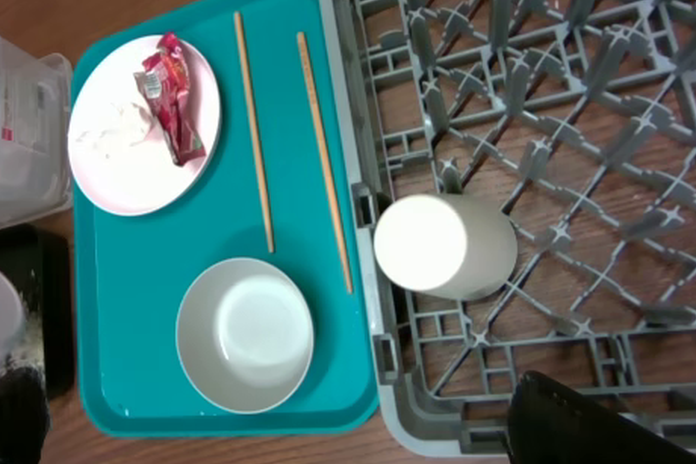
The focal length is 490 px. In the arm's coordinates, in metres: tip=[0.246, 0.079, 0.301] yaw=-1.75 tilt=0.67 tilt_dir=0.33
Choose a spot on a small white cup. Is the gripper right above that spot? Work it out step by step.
Small white cup: at (447, 244)
Spot straight below the gripper: (421, 317)
Offset right in the picture ≈ 0.024 m
Offset up in the picture ≈ 0.046 m
Picture right, in the arm's axes = (cos(yaw), sin(yaw)) = (cos(-1.75), sin(-1.75)) = (-0.178, -0.984)
Picture up, in the arm's axes = (-sin(yaw), cos(yaw)) = (0.984, -0.178)
Move = offset right * picture right + offset up * picture up = 0.024 * (-0.178, -0.984) + 0.046 * (0.984, -0.178) = (0.041, -0.032) m
Target = tip + move = (0.246, 0.079) + (0.041, -0.032) = (0.287, 0.047) m
Length of the move = sqrt(0.041^2 + (-0.032)^2) = 0.052 m
Lined up (within 0.02 m)? 0.052 >= 0.02, so no
